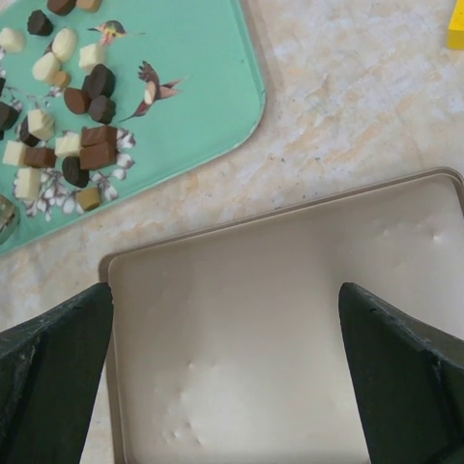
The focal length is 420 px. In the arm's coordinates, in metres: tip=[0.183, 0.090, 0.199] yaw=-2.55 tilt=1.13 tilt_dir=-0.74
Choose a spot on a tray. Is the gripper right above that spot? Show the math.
Tray: at (189, 39)
Going straight down, the gripper lands at: (342, 309)
Offset right in the picture ≈ -0.130 m
Offset up in the picture ≈ 0.260 m
Picture right, in the arm's axes = (cos(yaw), sin(yaw)) = (cos(-2.55), sin(-2.55)) = (-0.830, -0.558)
Picture up, in the arm's axes = (-sin(yaw), cos(yaw)) = (0.558, -0.830)
Move = offset right * picture right + offset up * picture up = -0.130 * (-0.830, -0.558) + 0.260 * (0.558, -0.830) = (0.253, -0.143) m
Target = tip + move = (0.183, 0.090) + (0.253, -0.143) = (0.436, -0.053) m
Length of the move = sqrt(0.253^2 + (-0.143)^2) = 0.291 m
Lined up (within 0.02 m)? 0.291 >= 0.02, so no
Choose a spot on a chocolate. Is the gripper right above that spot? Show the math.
Chocolate: at (75, 174)
Going straight down, the gripper lands at: (342, 309)
Offset right in the picture ≈ -0.258 m
Offset up in the picture ≈ 0.137 m
Picture right, in the arm's axes = (cos(yaw), sin(yaw)) = (cos(-2.55), sin(-2.55)) = (-0.830, -0.558)
Picture up, in the arm's axes = (-sin(yaw), cos(yaw)) = (0.558, -0.830)
Move = offset right * picture right + offset up * picture up = -0.258 * (-0.830, -0.558) + 0.137 * (0.558, -0.830) = (0.291, 0.030) m
Target = tip + move = (0.183, 0.090) + (0.291, 0.030) = (0.474, 0.120) m
Length of the move = sqrt(0.291^2 + 0.030^2) = 0.293 m
Lined up (within 0.02 m)? 0.293 >= 0.02, so no
